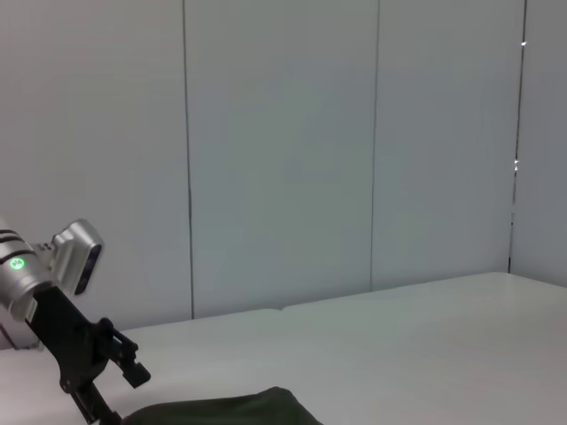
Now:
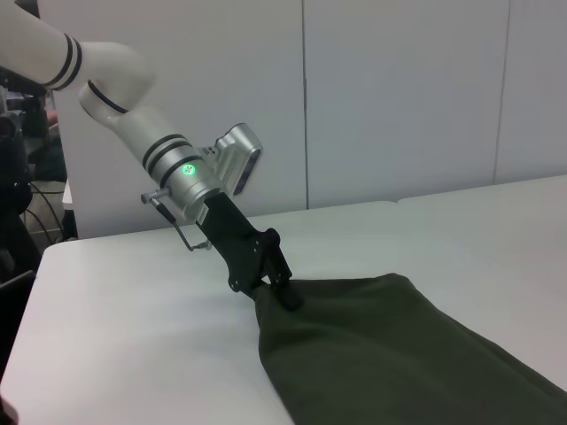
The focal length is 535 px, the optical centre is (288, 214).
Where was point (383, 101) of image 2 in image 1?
[266, 212]
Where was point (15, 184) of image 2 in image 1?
out of view
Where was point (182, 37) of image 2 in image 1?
[62, 145]
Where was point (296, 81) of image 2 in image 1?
[180, 190]
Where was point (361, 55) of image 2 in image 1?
[244, 169]
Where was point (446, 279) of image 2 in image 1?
[327, 391]
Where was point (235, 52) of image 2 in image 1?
[117, 161]
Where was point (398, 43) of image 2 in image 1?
[278, 160]
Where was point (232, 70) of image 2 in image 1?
[114, 178]
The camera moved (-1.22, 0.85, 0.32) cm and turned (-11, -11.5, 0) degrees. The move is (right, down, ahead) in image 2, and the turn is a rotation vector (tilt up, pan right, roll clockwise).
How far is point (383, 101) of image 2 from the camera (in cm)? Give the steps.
In image 1: (266, 212)
Lens distortion: small
Corrected for the turn = (266, 212) rotated by (11, 11.5, 0) degrees = (375, 107)
Parallax in x = 375 - 383 = -8 px, too small to triangulate
Depth ≈ 95.6 cm
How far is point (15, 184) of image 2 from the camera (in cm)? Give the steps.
In image 1: out of view, so can't triangulate
Depth ≈ 157.0 cm
